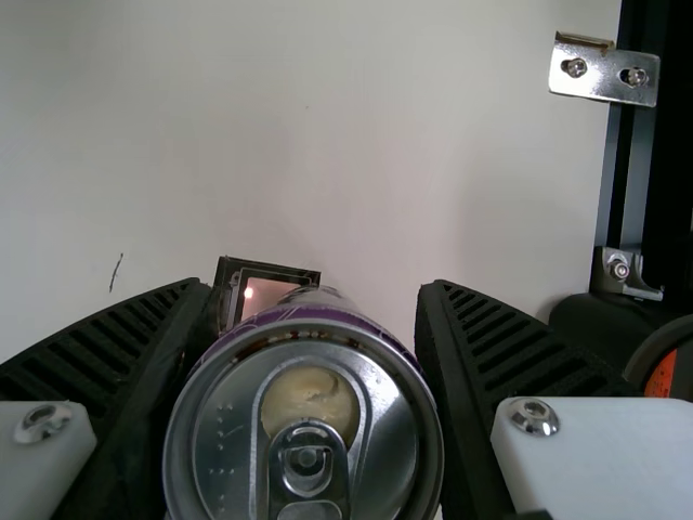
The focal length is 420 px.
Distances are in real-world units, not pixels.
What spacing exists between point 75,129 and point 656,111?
1.173 ft

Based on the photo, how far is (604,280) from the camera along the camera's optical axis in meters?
0.25

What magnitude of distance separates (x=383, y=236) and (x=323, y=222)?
37 millimetres

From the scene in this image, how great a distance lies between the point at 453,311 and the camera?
10.7cm

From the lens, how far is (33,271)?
0.773 feet

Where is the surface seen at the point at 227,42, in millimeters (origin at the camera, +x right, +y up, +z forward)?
(-70, 124, 247)

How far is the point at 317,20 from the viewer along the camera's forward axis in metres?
0.25

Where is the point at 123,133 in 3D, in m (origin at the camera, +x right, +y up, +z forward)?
(-0.128, 0.069, 0.241)

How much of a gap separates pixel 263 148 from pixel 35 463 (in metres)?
0.21

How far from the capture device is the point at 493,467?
66mm

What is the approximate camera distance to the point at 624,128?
0.878 ft

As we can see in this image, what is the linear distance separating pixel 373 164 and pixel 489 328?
16.8 centimetres

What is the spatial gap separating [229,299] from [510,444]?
0.660 feet

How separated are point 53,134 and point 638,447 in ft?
0.95

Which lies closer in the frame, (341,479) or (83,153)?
(341,479)

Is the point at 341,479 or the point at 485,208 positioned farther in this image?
the point at 485,208

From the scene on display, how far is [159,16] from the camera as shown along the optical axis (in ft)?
0.80

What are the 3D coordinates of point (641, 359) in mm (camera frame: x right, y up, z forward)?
(131, -47, 185)

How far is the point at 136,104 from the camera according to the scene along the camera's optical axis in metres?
0.24

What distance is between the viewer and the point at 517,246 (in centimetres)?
25.5
